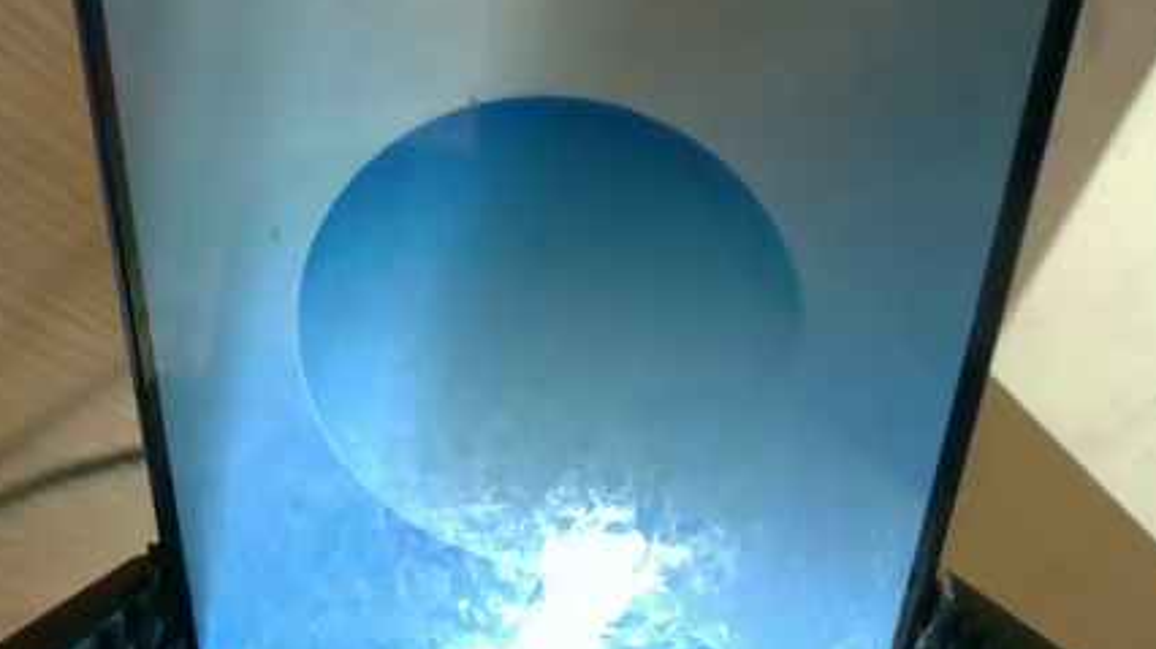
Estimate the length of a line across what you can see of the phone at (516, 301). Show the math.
True span ≈ 7.8 cm
Edges: (126, 301), (1002, 301)
Apparent span = 1002 − 126 = 876 px
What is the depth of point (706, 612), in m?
0.09
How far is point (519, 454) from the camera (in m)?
0.08
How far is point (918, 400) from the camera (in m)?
0.08
